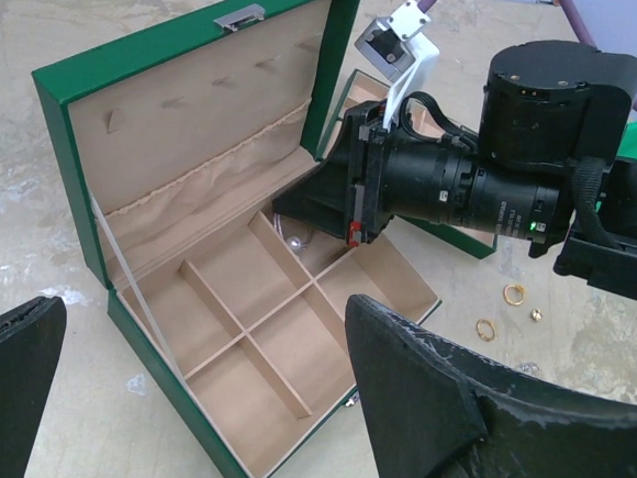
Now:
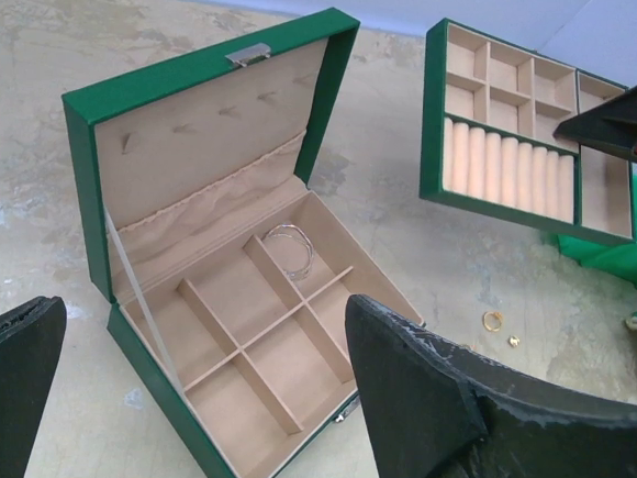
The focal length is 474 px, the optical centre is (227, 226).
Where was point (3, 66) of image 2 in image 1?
out of view
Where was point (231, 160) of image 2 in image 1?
[229, 134]
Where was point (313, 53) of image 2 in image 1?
[315, 13]
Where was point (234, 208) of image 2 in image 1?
[236, 184]
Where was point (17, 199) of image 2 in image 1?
[11, 181]
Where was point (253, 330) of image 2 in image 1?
[260, 310]
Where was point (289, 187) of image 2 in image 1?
[295, 159]
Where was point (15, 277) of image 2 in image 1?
[12, 263]
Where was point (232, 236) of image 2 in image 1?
[234, 214]
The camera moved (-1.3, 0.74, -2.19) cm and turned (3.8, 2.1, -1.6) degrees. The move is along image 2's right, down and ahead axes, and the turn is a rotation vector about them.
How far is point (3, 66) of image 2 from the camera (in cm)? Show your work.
Same point in image 1: out of view, so can't triangulate
Depth by eye ≈ 51.3 cm
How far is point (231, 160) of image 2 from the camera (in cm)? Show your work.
Same point in image 1: (229, 134)
Lens distortion: small
Without the rotation = (229, 134) rotated by (-3.8, -2.1, 1.6) degrees = (214, 166)
Disparity in x = 214 - 231 = -17 px
Pixels from centre = 214 - 227 = -13 px
Depth = (focal length × move right - pixels from centre × move ahead) / disparity = (474 × (-1.3) - (-13) × (-2.19)) / (-17) = (-616.2 - 28.47) / (-17) = -644.67 / (-17) = 37.9 cm
